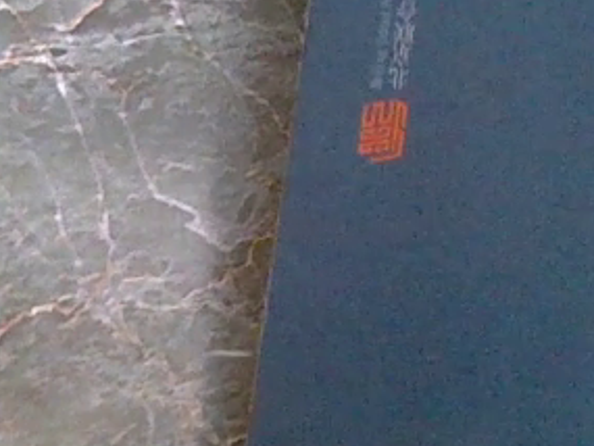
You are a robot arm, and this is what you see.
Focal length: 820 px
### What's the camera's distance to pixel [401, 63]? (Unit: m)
0.093 m.

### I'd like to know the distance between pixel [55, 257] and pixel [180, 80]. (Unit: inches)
1.1 in.

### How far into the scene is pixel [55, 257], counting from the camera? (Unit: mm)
93 mm.

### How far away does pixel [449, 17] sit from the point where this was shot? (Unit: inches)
3.6 in.

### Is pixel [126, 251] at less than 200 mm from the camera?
Yes.

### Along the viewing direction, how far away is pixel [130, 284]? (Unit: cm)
9.7 cm.

